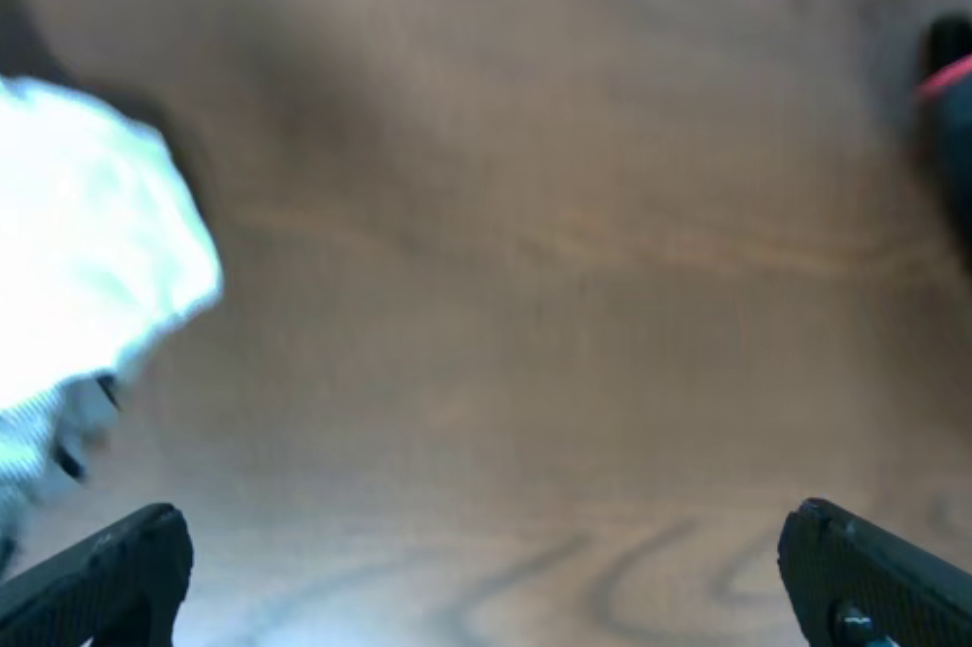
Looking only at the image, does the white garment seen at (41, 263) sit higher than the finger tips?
yes

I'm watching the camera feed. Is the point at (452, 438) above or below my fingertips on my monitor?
above

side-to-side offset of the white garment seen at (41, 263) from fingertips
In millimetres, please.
left: 160 mm

